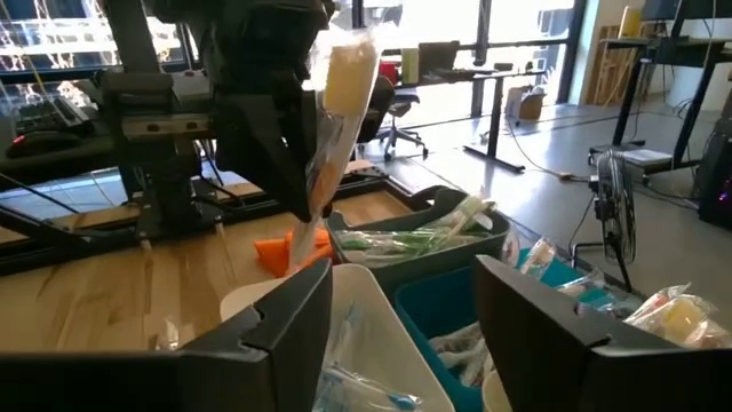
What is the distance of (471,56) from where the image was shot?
4.114m

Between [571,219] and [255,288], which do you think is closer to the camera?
[255,288]

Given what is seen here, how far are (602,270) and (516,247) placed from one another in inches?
68.94

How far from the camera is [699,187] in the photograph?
2.474 metres

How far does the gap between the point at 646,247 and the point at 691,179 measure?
1346 millimetres

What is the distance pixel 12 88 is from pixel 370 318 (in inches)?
143.73

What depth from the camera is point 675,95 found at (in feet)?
12.654

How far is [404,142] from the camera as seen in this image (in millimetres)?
3874

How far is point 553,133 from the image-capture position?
407.4cm

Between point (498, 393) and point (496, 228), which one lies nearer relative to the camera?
point (498, 393)

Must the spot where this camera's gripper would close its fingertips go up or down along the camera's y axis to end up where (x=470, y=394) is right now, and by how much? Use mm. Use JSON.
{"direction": "down", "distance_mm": 108}

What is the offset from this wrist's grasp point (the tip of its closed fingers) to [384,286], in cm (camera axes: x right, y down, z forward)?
(0.1, 6.1, 25.6)

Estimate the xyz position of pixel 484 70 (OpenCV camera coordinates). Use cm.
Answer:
(83.6, -101.7, 277.9)

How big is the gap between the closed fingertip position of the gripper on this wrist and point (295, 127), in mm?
154

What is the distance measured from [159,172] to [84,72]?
10.203 ft

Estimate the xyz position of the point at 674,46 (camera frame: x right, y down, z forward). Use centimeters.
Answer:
(207.7, -109.8, 252.9)

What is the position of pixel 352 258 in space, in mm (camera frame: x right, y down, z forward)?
(-24, 62, 437)

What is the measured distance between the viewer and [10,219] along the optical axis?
0.485 metres

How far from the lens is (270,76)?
0.785 ft

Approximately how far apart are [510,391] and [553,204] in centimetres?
272.6

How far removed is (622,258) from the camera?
1563mm

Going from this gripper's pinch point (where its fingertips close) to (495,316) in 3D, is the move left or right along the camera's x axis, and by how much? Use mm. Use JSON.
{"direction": "right", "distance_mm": 19}

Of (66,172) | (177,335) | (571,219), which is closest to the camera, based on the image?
(177,335)

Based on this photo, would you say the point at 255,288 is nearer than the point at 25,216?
Yes

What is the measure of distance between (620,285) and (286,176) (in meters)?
1.936

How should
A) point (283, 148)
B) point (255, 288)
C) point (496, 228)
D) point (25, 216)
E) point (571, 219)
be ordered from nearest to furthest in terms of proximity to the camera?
point (283, 148) → point (255, 288) → point (496, 228) → point (25, 216) → point (571, 219)

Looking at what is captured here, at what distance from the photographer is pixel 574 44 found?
4782mm
